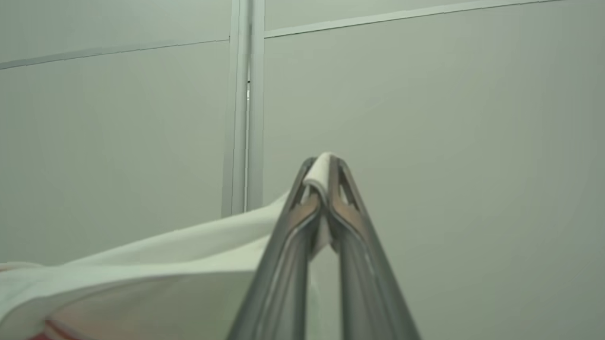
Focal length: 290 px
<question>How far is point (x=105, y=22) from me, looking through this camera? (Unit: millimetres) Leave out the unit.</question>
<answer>705</answer>
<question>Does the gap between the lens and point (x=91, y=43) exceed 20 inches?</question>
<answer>Yes</answer>
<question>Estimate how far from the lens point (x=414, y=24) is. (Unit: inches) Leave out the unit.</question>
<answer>21</answer>
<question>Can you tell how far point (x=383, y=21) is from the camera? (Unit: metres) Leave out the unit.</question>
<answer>0.55</answer>
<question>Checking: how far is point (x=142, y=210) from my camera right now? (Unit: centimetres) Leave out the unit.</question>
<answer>61</answer>
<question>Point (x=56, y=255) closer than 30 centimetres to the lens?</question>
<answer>No</answer>
